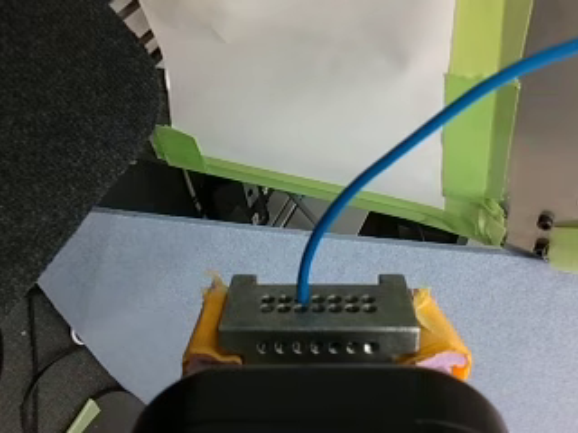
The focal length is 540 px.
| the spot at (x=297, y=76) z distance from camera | 0.398 metres |
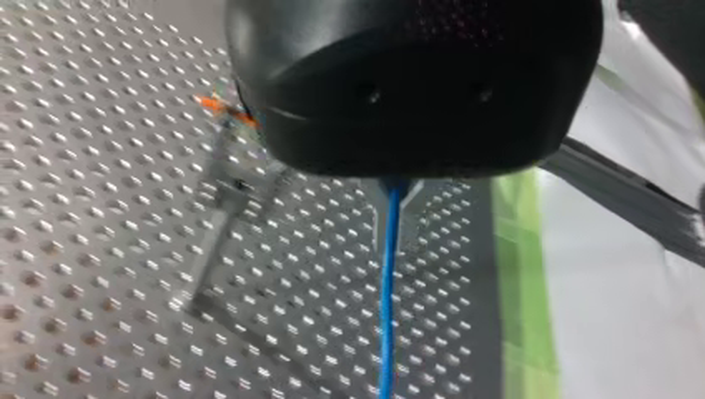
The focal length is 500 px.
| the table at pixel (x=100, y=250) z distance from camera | 0.294 metres |
